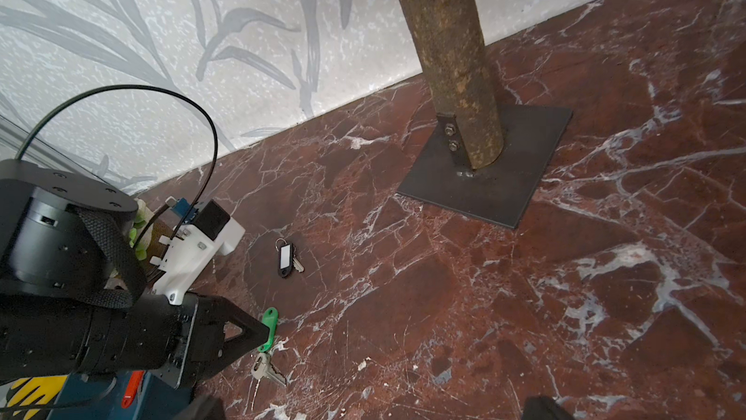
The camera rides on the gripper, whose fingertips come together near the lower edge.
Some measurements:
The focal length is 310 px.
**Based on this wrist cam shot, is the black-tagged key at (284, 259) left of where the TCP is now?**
yes

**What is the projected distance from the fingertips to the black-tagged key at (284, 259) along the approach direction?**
~0.284 meters

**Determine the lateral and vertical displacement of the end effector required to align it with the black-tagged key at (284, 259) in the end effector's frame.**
0.116 meters left, 0.128 meters down

